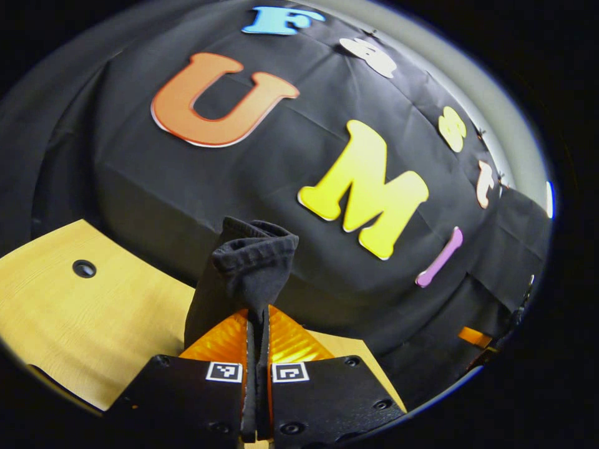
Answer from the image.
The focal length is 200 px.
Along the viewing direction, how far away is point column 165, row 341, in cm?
Maybe 20.9 cm.
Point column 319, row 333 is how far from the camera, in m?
Somewhere near 0.559 m.
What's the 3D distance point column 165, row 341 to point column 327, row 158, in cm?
49.6 cm
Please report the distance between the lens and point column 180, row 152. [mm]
Approximately 324 mm.
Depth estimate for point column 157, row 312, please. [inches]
About 9.9 in.
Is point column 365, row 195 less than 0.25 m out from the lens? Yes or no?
no
